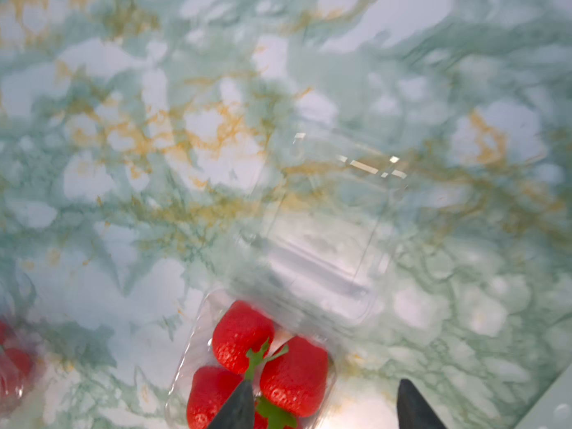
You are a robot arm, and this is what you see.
Query: From this photo, how wide is the strawberries? Spell it out.
Result: three centimetres
Query: What's the depth of the open container in this frame? Spell it out.
Result: twenty-one centimetres
Query: How far is the strawberries at (240, 334) located from the open container at (203, 313)? Spell it out.
Result: five centimetres
